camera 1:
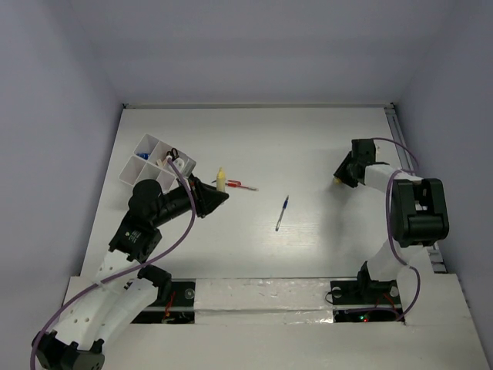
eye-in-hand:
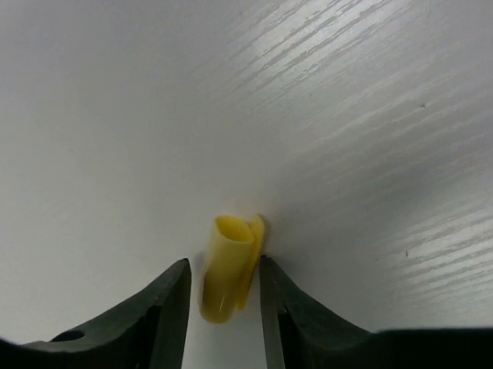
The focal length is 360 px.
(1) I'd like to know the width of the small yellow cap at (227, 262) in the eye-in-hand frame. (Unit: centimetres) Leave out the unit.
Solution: 2.0
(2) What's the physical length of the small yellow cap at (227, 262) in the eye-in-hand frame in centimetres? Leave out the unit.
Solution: 4.5
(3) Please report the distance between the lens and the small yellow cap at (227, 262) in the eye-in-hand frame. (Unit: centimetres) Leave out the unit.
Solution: 13.8
